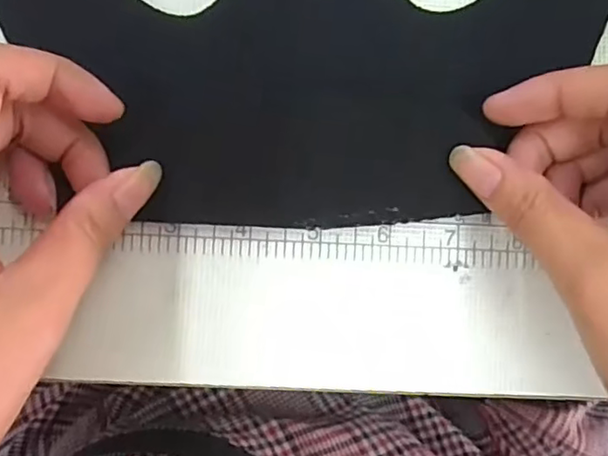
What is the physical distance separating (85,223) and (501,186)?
0.131 metres

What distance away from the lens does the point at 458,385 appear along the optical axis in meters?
0.218

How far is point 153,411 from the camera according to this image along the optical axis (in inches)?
12.37

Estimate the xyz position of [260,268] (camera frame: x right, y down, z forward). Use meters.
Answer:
(-0.016, 0.014, 0.214)

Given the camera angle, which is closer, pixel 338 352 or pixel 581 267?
pixel 581 267

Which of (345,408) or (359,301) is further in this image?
(345,408)

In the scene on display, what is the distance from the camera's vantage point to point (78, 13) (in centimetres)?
20.5

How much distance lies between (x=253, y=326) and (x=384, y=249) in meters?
0.054

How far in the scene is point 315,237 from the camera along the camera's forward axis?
21.6cm

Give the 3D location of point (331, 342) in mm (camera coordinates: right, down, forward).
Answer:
(10, 41, 215)

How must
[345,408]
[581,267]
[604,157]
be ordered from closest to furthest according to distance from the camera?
[581,267] → [604,157] → [345,408]

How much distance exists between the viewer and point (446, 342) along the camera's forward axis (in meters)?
0.219

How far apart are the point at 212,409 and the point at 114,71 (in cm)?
19.2

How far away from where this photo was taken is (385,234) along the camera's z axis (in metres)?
0.219

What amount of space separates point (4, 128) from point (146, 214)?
0.164 feet

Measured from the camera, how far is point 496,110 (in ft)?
0.665

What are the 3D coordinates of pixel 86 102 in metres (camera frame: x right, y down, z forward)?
(-0.067, -0.039, 0.180)

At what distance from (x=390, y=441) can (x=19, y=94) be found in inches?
9.54

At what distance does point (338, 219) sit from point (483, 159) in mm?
52

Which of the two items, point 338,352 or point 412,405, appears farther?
point 412,405

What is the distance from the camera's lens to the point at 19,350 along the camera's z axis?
0.506 ft

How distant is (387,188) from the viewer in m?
0.211

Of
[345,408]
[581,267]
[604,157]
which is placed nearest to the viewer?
[581,267]
